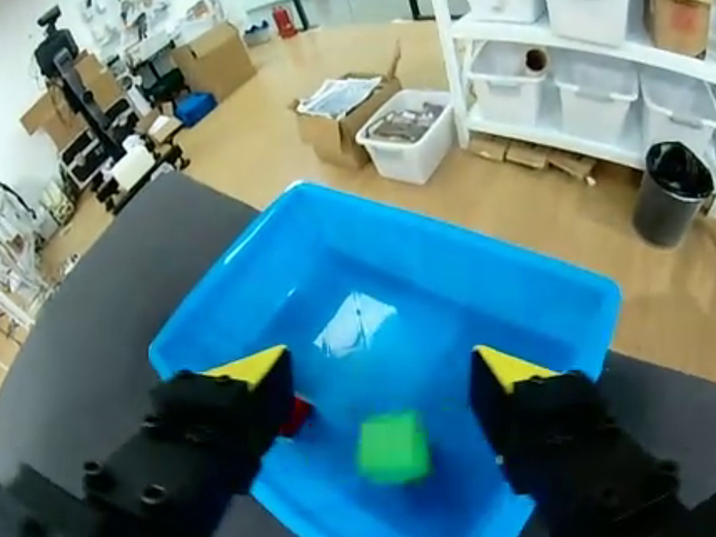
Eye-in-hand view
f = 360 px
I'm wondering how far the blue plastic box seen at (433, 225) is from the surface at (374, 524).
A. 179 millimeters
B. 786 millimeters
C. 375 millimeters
A

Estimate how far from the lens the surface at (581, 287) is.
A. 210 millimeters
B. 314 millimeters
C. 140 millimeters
C

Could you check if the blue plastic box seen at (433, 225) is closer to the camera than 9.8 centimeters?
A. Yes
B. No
B

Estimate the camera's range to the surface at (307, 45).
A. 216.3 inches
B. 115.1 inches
B

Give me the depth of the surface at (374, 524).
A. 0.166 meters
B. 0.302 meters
A

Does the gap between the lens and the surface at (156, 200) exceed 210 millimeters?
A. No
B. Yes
B

